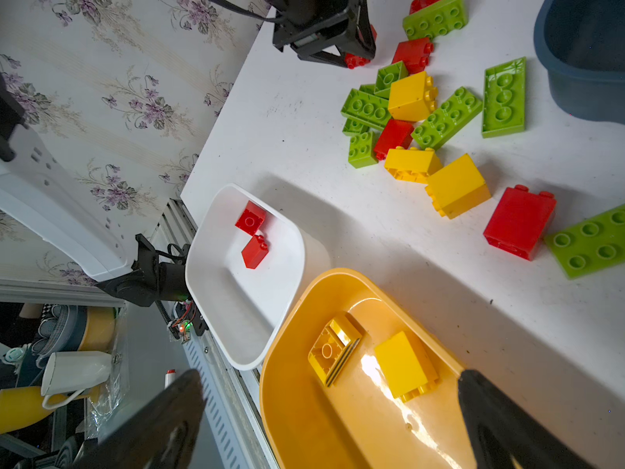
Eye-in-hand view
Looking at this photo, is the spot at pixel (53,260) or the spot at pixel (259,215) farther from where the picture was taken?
The spot at pixel (53,260)
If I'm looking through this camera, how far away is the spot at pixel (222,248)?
0.461 meters
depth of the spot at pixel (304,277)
0.264 meters
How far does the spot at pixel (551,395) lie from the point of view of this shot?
0.170 meters
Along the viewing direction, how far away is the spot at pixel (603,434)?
0.151 meters
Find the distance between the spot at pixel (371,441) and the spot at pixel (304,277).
0.153 meters
